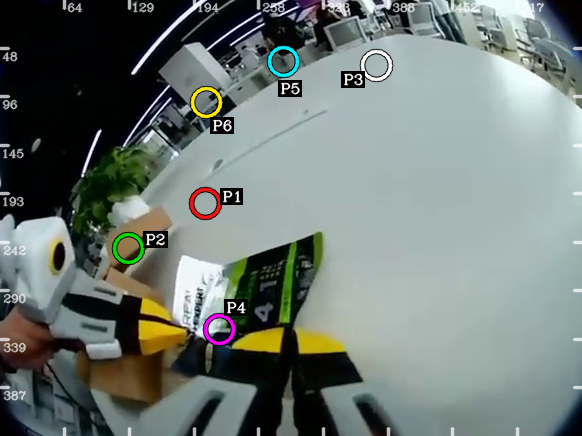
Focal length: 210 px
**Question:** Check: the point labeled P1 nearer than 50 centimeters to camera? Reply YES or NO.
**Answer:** YES

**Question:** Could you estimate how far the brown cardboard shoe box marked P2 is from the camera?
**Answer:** 22.1 centimeters

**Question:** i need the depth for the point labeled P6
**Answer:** 432.6 centimeters

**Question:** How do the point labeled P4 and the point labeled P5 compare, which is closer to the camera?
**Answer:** the point labeled P4

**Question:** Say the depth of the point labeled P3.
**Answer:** 34.1 centimeters

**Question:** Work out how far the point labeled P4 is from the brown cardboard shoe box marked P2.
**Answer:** 18.6 centimeters

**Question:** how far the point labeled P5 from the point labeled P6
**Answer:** 295.3 centimeters

